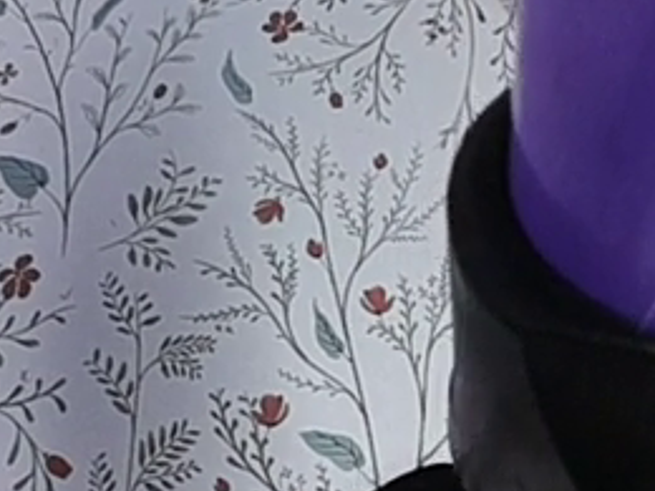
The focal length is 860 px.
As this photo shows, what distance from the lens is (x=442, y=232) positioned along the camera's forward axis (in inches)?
12.94

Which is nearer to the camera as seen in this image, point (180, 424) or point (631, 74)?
point (631, 74)

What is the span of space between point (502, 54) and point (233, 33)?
123 millimetres

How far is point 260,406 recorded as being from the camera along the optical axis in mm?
300

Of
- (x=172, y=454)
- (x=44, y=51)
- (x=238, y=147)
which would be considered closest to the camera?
(x=172, y=454)

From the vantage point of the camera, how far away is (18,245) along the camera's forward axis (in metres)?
0.336

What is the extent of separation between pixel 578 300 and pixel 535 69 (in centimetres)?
1.9

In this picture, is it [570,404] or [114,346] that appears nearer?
[570,404]

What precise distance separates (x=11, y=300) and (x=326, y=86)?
159mm

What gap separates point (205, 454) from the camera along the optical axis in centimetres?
29.2

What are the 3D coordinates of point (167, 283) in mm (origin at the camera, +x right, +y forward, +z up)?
(-61, 325, -15)

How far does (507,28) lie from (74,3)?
20.9 cm

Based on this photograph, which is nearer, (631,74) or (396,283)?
(631,74)

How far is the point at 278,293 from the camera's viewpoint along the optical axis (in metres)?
0.321

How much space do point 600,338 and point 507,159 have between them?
0.062 feet

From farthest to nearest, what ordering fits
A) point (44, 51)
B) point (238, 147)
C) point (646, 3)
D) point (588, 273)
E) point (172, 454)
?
1. point (44, 51)
2. point (238, 147)
3. point (172, 454)
4. point (588, 273)
5. point (646, 3)

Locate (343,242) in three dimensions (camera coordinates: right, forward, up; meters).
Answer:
(0.006, 0.329, 0.001)

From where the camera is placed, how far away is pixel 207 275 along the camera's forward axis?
325 millimetres

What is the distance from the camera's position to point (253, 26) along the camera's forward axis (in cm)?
38.5

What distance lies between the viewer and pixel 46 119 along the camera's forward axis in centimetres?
36.5

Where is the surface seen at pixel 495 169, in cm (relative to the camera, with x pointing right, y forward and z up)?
(1.5, 7.6, 0.7)

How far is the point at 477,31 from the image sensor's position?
37.6 centimetres
